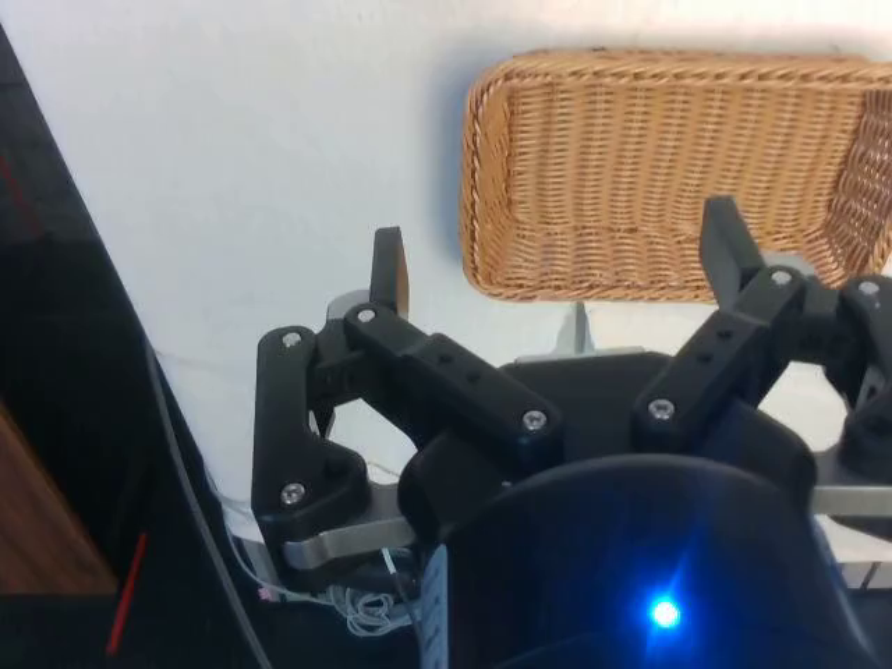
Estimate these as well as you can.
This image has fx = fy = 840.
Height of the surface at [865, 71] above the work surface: 0.056m
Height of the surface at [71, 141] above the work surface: 0.000m
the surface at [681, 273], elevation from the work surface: 0.038m
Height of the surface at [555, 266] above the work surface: 0.033m
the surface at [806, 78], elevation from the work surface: 0.057m
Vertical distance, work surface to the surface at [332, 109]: 0.000m
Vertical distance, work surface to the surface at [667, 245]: 0.016m
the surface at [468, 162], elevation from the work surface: 0.064m
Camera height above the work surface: 0.523m
